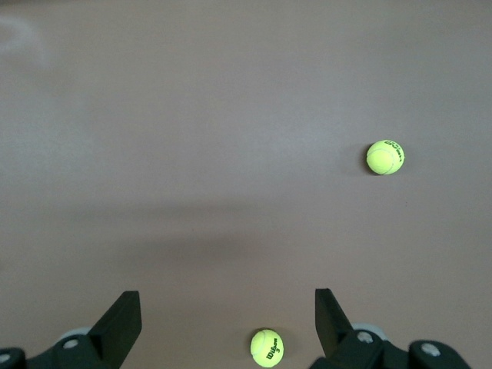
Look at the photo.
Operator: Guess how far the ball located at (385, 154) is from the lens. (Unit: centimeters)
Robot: approx. 54.9 centimeters
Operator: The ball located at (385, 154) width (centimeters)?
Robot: approx. 6.4 centimeters
